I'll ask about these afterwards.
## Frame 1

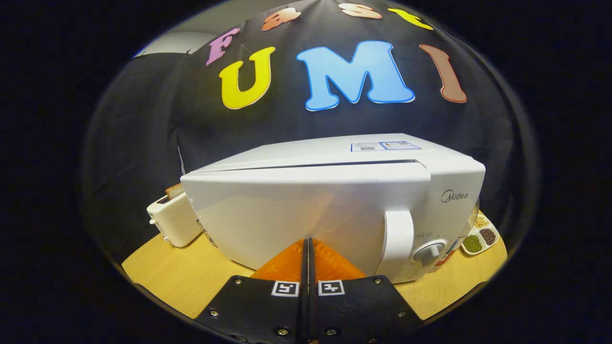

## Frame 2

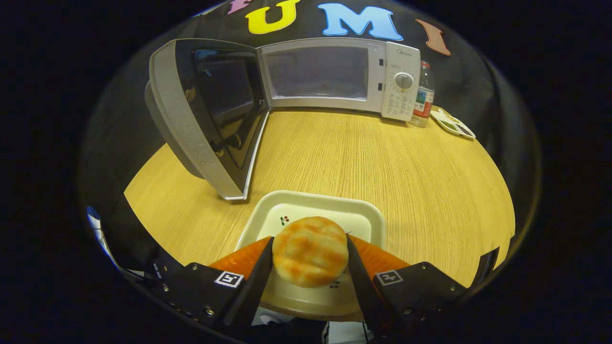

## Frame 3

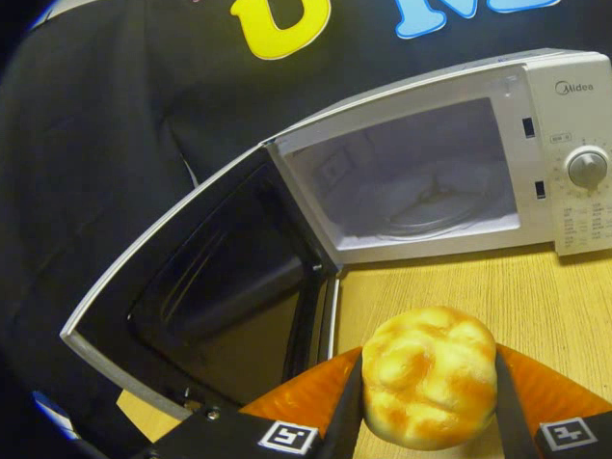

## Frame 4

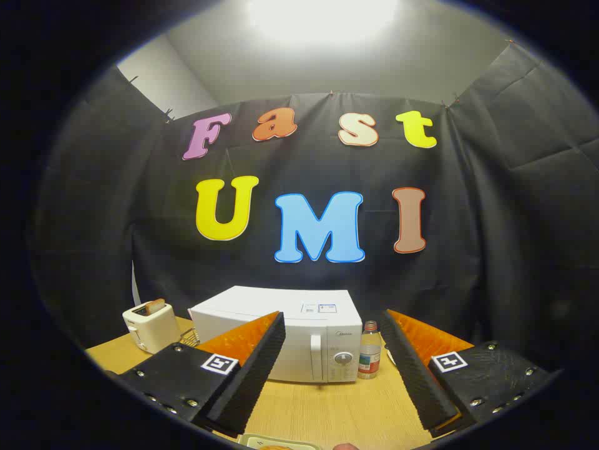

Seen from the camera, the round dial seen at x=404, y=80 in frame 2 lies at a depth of twenty-two centimetres.
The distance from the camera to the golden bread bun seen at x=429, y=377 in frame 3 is ten centimetres.
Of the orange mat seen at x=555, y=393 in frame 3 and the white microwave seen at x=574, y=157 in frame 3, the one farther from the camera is the white microwave.
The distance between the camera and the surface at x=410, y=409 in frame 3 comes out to ten centimetres.
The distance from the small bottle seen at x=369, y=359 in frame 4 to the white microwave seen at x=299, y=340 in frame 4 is eighteen centimetres.
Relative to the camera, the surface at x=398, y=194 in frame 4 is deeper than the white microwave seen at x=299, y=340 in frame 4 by thirty-eight centimetres.
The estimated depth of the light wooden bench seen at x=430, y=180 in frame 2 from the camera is twenty centimetres.
